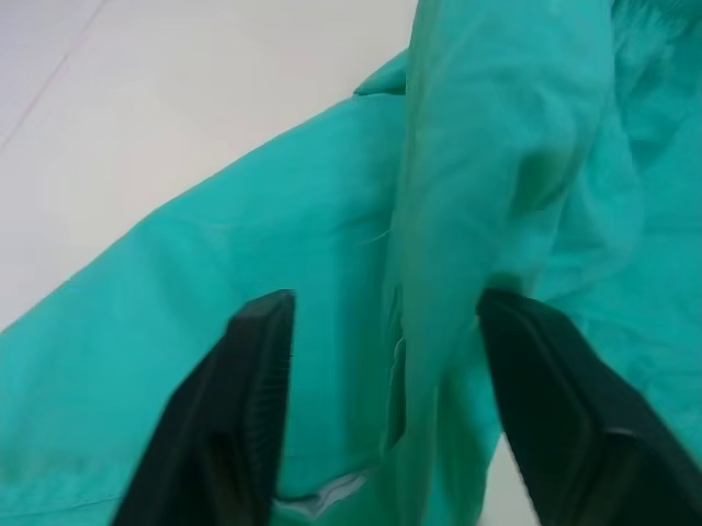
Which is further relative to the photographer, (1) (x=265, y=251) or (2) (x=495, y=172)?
(1) (x=265, y=251)

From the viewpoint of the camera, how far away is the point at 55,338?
0.542ft

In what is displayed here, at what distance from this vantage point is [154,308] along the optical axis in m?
0.17

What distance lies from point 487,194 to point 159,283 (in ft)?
0.46

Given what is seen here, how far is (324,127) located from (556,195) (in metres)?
0.13

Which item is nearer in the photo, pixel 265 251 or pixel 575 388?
pixel 575 388

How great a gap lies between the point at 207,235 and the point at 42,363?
0.08 m

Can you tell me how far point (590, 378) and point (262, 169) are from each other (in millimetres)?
154

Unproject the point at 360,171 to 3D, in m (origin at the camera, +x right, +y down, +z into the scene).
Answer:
(0.004, -0.039, 0.180)

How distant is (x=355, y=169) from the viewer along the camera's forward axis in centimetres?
18.0

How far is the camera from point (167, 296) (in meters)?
0.17

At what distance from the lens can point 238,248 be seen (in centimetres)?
17.1

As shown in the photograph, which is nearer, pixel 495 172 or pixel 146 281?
pixel 495 172

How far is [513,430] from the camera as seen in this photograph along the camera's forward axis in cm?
7.9

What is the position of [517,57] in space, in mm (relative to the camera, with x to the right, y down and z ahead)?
(31, -40, 81)

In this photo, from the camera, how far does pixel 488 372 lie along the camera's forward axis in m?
0.09

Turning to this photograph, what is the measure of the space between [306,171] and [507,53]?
112 mm

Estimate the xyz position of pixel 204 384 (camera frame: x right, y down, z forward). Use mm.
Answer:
(-23, 18, 67)

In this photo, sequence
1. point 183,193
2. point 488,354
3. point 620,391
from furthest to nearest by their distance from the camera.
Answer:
point 183,193 > point 488,354 > point 620,391

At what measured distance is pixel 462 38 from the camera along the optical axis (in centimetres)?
8.4

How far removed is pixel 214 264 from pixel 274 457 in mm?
107

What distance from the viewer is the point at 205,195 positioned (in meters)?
0.18

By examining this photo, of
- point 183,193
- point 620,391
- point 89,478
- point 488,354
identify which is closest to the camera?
point 620,391
